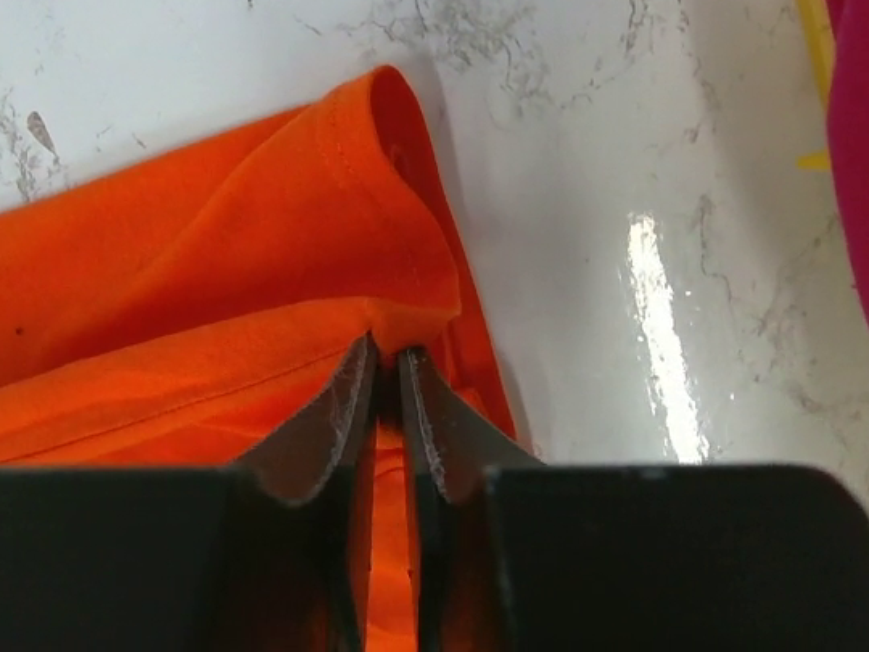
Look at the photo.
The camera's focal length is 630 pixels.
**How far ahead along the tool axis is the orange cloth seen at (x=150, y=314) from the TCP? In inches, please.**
1.6 inches

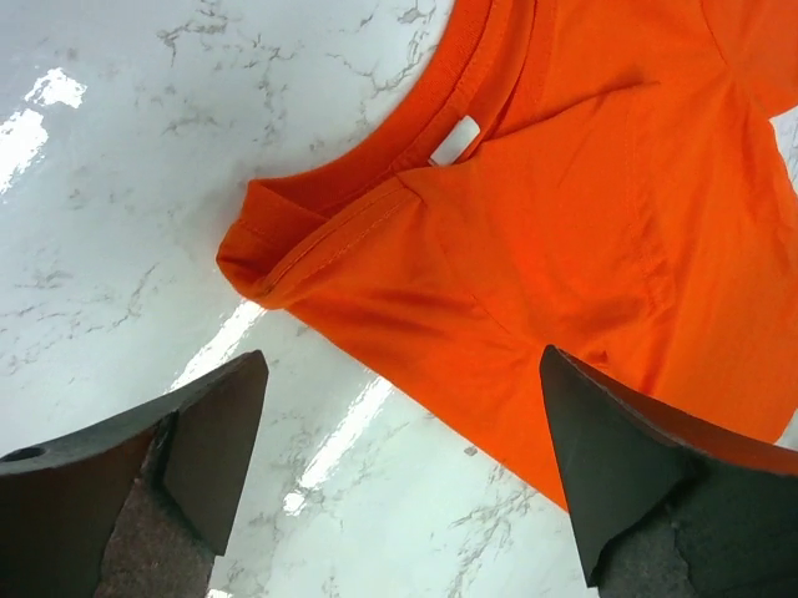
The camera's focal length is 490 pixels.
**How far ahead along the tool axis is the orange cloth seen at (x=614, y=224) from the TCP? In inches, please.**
5.8 inches

